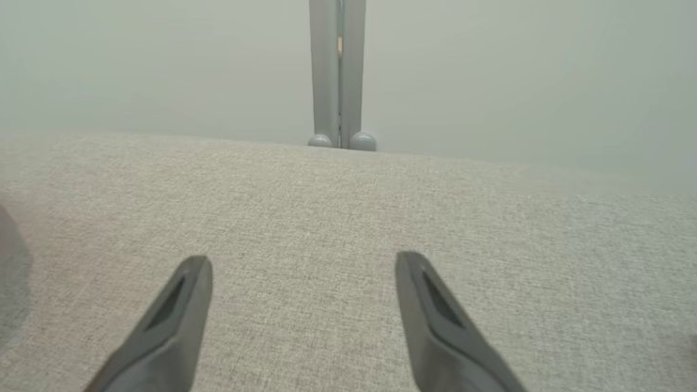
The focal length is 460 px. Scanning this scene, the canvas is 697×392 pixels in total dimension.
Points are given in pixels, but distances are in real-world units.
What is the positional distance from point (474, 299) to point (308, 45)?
0.515m

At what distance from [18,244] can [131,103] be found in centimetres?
55.9

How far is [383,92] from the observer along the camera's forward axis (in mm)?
682

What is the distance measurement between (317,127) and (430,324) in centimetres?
65.2

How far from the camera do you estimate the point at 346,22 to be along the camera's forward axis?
0.640 meters

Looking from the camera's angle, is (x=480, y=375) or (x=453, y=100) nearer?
(x=480, y=375)

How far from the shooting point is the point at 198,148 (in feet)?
1.288

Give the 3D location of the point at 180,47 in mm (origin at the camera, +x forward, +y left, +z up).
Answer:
(689, 252, 224)

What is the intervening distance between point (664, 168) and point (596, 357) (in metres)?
0.563

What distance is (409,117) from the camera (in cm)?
69.5

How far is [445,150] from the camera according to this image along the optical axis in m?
0.706

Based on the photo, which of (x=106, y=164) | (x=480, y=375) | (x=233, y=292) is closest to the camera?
(x=480, y=375)

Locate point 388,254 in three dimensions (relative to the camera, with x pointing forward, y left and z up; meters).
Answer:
(0.253, -0.021, -0.032)

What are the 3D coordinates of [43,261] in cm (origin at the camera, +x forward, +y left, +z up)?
(23.8, 17.1, -3.6)

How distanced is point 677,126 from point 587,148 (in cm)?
10.1

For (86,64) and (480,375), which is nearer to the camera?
(480,375)

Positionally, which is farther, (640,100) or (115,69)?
(115,69)

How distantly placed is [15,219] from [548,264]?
1.051 feet

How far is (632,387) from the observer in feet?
0.617

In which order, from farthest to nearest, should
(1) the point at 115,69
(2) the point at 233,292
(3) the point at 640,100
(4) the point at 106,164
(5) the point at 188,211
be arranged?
(1) the point at 115,69 > (3) the point at 640,100 > (4) the point at 106,164 > (5) the point at 188,211 > (2) the point at 233,292

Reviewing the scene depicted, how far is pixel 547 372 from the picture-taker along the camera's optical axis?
0.628 ft

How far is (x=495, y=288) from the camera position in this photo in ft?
0.766

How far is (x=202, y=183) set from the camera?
0.321 meters
